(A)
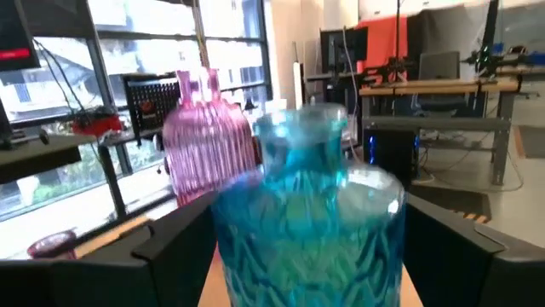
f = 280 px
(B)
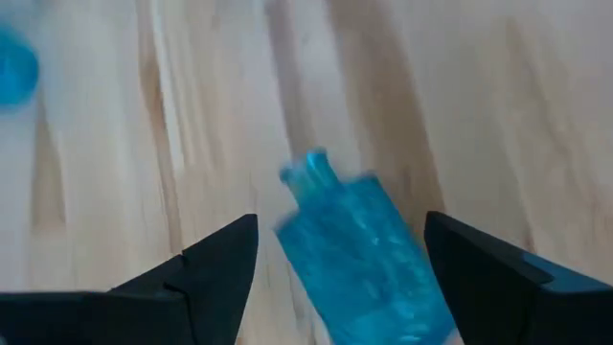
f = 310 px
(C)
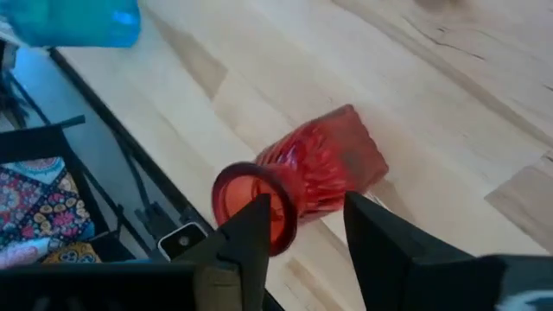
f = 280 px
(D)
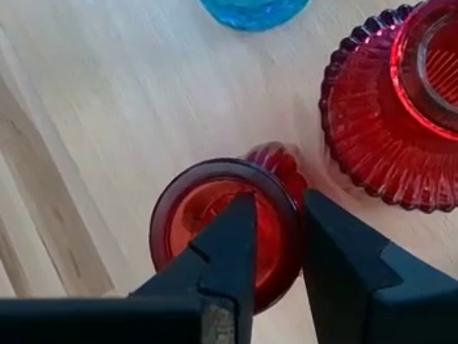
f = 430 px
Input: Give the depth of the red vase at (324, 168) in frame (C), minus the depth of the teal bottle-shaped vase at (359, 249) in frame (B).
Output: -3.7 centimeters
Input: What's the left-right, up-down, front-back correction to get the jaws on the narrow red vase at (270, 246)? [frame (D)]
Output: left 0.3 centimeters, down 0.2 centimeters and back 1.3 centimeters
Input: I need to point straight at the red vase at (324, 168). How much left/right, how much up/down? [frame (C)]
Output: right 0.8 centimeters and up 0.6 centimeters
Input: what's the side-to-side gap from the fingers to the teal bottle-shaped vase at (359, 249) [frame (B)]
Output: right 1.4 centimeters
